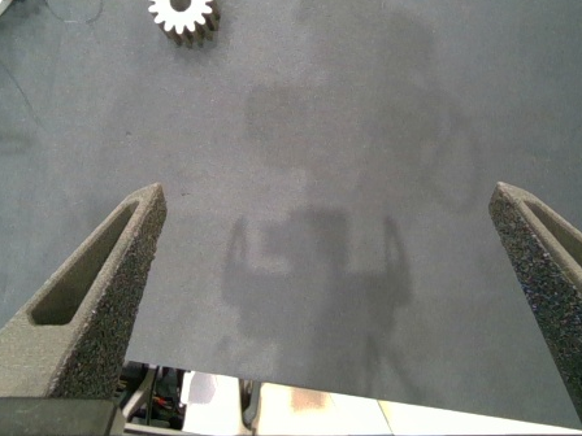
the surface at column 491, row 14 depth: 29.3cm
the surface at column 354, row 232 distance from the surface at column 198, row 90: 15.0cm
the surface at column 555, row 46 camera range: 29.3cm
